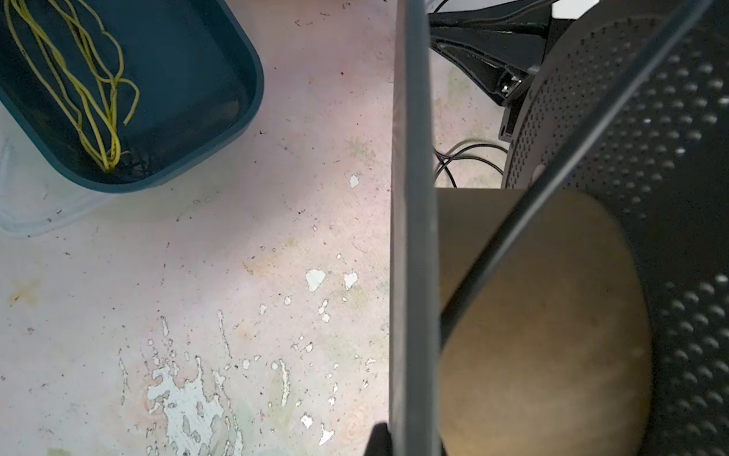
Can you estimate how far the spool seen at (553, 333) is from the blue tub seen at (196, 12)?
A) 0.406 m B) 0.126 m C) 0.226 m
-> A
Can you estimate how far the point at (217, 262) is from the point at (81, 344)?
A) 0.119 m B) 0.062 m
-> A
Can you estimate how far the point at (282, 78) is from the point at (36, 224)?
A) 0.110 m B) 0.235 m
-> B
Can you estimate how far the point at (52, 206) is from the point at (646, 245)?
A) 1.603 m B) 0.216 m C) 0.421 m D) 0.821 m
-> C
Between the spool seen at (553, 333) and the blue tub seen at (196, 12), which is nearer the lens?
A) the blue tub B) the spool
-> B
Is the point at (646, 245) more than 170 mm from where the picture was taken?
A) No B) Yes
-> A
